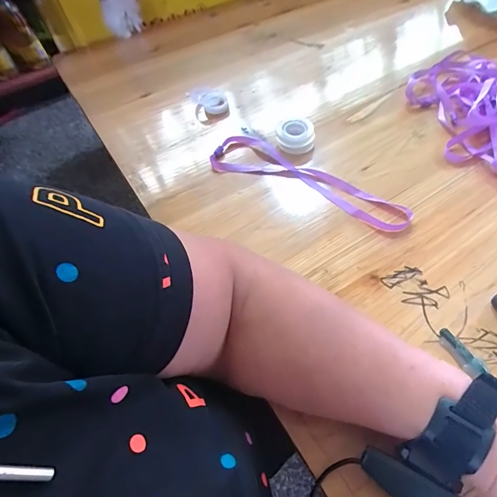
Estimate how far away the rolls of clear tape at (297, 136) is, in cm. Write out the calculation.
Edges: (276, 136), (315, 136)
Real span: about 5.0 cm
Span in pixels = 315 - 276 = 39 px
Focal length: about 350 px
Depth = focal length * real span / span in pixels = 350 * 5.0 / 39 = 44.9 cm
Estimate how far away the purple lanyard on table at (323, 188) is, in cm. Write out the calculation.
Edges: (216, 147), (412, 219)
Real span: about 25.2 cm
Span in pixels = sqrt((412 - 216)^2 + (219 - 147)^2) = 209 px
Depth = focal length * real span / span in pixels = 350 * 25.2 / 209 = 42.2 cm
